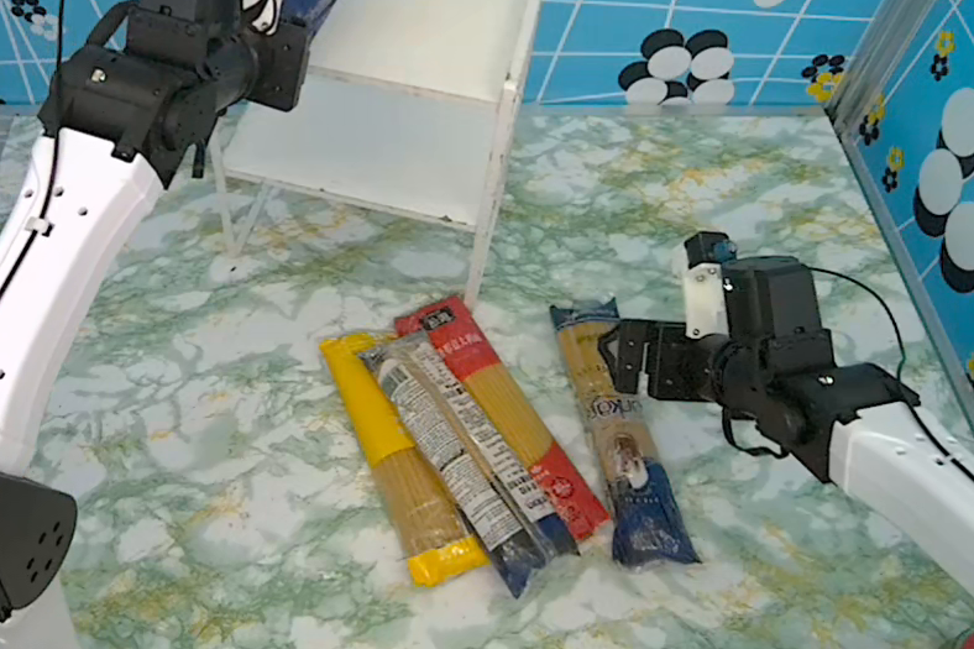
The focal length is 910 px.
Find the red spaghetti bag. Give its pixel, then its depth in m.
(444, 325), 0.984 m
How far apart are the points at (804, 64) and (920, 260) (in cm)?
28.5
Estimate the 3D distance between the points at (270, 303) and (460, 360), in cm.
23.0
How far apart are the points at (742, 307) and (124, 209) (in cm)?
47.0
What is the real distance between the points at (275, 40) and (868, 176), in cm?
93.2
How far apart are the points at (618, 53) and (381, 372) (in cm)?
55.9
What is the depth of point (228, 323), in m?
1.026
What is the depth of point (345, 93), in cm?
79.7
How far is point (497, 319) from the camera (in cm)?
102.7
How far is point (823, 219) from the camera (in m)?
1.111
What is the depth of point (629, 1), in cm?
114.3
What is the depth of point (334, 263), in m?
1.073
